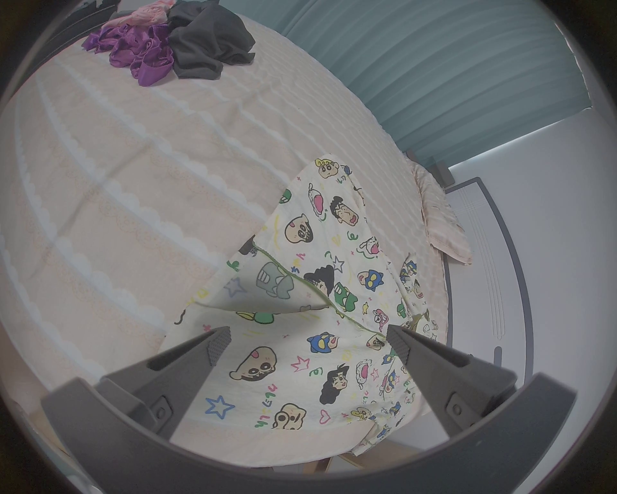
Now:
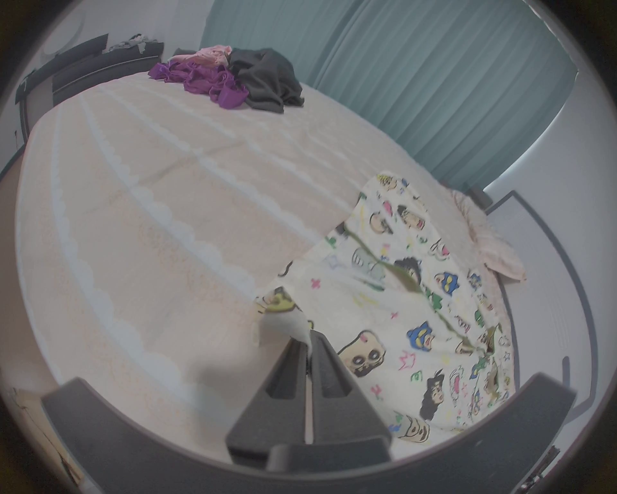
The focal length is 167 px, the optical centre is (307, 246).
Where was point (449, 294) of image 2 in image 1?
[372, 290]
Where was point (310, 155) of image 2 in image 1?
[233, 143]
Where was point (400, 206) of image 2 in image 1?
[336, 198]
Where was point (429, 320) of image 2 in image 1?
[333, 327]
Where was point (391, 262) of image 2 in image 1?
[301, 276]
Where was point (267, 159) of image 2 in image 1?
[176, 164]
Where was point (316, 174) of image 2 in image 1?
[233, 173]
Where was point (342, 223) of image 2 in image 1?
[251, 238]
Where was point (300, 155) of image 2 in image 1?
[219, 147]
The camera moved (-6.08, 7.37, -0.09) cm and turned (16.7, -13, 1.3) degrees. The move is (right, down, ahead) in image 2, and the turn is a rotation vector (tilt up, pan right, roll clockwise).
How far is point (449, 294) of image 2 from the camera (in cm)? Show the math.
In image 1: (372, 290)
Lens distortion: too large to triangulate
Depth by eye: about 22.1 cm
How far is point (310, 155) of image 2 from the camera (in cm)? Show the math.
In image 1: (233, 143)
Lens distortion: too large to triangulate
Depth by eye: about 25.5 cm
